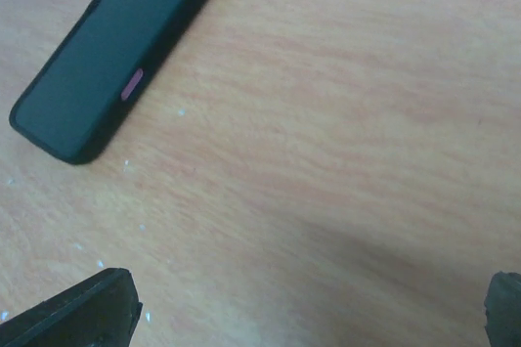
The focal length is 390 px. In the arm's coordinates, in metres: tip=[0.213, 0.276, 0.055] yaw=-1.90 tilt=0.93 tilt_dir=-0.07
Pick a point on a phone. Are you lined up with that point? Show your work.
Phone: pixel (114, 62)
Going straight down, the gripper lands at: (352, 306)
Offset right in the image ≈ -0.124 m
Offset up in the image ≈ 0.128 m
Image right, in the arm's axes = (cos(yaw), sin(yaw)) = (cos(-1.90), sin(-1.90)) = (-0.323, -0.946)
Image up, in the arm's axes = (-sin(yaw), cos(yaw)) = (0.946, -0.323)
Move = offset right * image right + offset up * image up = -0.124 * (-0.323, -0.946) + 0.128 * (0.946, -0.323) = (0.161, 0.076) m
Target = tip + move = (0.213, 0.276) + (0.161, 0.076) = (0.374, 0.352) m
Distance to move = sqrt(0.161^2 + 0.076^2) = 0.178 m
Lined up (within 0.02 m)? 0.178 >= 0.02, so no
